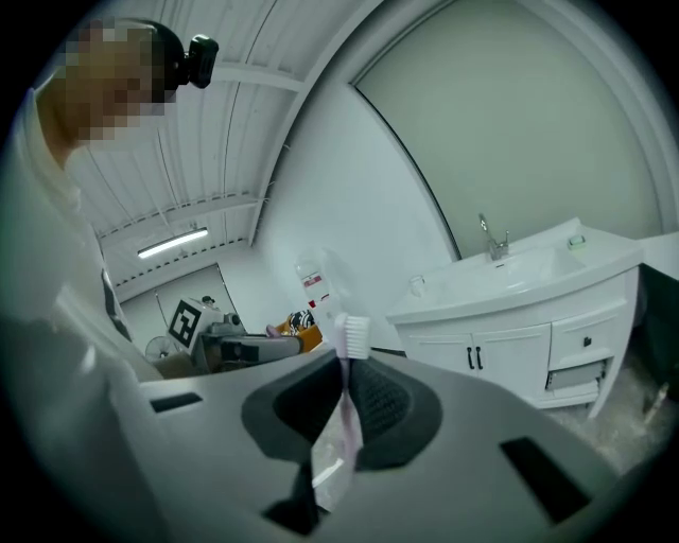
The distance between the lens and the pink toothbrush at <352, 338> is 9.0 cm.
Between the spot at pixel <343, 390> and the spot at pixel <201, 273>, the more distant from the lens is the spot at pixel <201, 273>.
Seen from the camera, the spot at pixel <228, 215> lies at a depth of 257.8 cm.
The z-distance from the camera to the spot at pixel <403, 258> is 111.5 cm.
